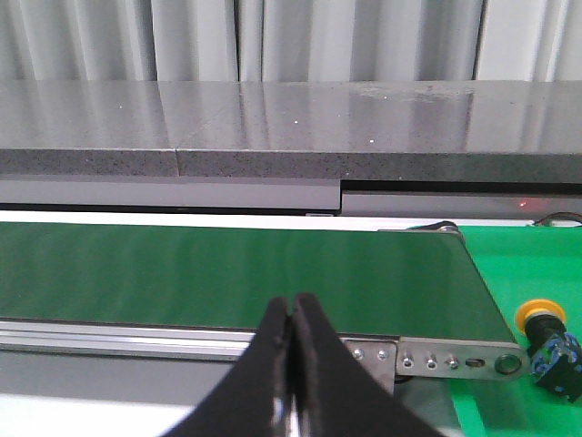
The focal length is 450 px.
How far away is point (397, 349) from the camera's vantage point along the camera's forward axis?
0.958 ft

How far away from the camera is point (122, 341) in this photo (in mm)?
311

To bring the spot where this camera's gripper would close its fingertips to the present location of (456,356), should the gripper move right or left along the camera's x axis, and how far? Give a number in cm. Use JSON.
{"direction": "right", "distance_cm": 10.4}

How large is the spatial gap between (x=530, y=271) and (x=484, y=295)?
0.187m

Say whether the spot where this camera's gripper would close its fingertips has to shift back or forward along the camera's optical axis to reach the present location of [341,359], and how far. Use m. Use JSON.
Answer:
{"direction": "back", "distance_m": 0.034}

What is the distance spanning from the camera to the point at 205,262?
0.383 m

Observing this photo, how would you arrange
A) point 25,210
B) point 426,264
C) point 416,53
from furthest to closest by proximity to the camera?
point 416,53 → point 25,210 → point 426,264

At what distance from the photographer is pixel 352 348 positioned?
29.6 centimetres

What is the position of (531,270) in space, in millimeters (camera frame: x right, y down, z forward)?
(261, 67, 485)

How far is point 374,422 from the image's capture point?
63 mm

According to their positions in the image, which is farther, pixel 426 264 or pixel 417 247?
pixel 417 247

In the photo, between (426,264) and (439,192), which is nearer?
(426,264)

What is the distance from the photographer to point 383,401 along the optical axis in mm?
69

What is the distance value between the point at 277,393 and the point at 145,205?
0.617 meters

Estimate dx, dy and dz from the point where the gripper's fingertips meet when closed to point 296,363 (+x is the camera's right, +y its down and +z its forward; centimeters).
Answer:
(-0.1, 0.0, -2.5)

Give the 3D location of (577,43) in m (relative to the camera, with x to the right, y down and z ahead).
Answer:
(0.692, -0.393, 1.075)

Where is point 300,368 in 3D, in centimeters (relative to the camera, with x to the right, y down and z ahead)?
(0.2, 3.2, 8.9)

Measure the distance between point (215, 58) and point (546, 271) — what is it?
961mm

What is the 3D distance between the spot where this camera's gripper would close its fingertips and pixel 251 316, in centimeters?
20.5

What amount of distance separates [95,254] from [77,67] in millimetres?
1046

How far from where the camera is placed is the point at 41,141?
643 millimetres

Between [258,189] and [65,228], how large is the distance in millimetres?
257

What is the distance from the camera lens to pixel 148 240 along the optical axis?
0.420 meters

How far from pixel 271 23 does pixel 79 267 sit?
3.006ft

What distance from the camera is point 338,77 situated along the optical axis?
3.899 feet

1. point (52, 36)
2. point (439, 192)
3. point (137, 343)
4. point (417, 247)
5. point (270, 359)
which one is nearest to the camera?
point (270, 359)

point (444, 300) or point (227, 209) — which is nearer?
point (444, 300)
